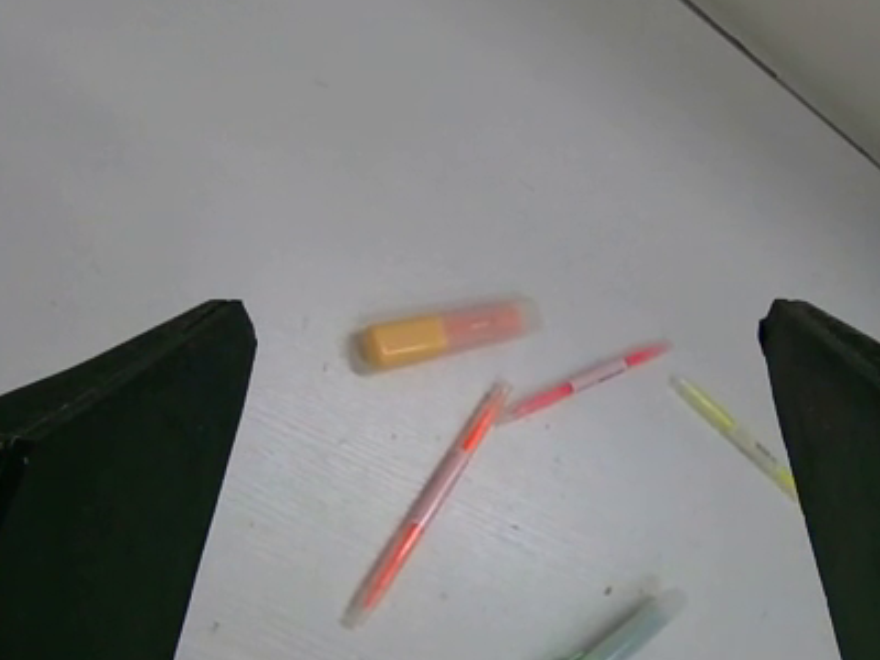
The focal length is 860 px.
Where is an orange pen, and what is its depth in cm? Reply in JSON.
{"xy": [414, 524], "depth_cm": 44.0}
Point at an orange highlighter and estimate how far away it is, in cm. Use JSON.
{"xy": [390, 344], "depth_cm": 45.7}
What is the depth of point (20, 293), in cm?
37.6
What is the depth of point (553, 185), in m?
0.586
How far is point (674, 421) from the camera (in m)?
0.571
